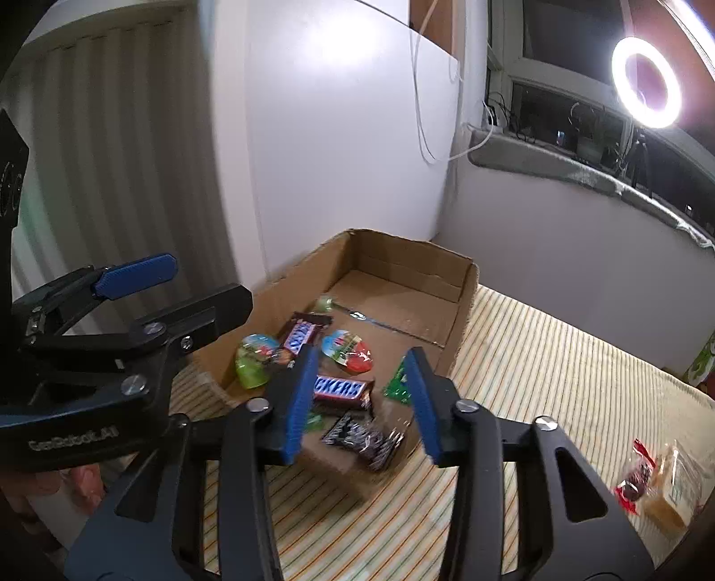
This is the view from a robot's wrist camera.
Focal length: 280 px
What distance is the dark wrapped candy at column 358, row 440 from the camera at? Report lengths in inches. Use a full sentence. Relative to the camera, the dark wrapped candy at column 358, row 440 sits at a depth of 6.8 in.
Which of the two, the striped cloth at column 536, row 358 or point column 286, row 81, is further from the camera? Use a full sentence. Comparing how far the striped cloth at column 536, row 358 and point column 286, row 81 are from the camera, the farther is the striped cloth at column 536, row 358.
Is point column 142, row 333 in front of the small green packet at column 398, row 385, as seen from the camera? yes
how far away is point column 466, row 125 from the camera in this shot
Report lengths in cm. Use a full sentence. Looking through the camera, point column 466, row 125 is about 60.4 cm away.
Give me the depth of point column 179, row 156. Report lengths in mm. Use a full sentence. Seen from the camera, point column 179, row 156 lies at a depth of 229 mm.
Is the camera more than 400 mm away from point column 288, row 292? no
